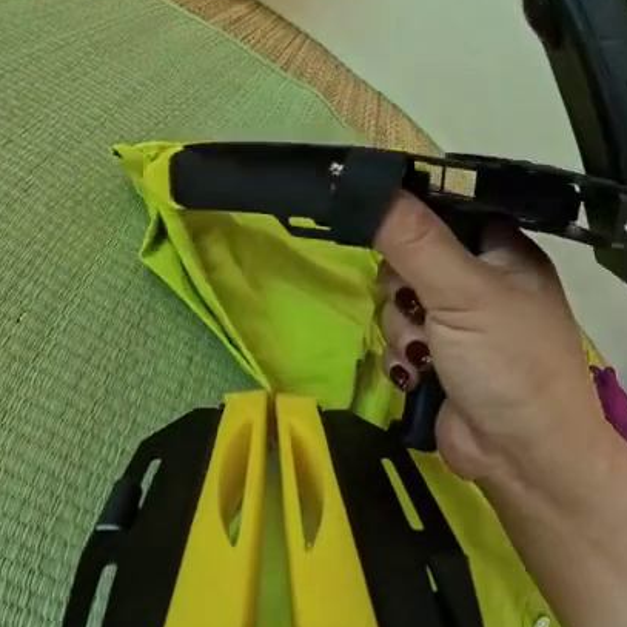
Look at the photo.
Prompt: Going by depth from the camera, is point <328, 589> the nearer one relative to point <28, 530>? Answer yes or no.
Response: Yes.

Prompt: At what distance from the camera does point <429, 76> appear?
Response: I'd say 0.727 metres.

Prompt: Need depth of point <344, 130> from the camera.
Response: Maybe 0.540 metres.

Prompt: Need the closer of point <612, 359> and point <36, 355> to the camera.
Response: It looks like point <36, 355> is nearer.

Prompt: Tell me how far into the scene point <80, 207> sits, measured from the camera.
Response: Somewhere near 0.230 metres.

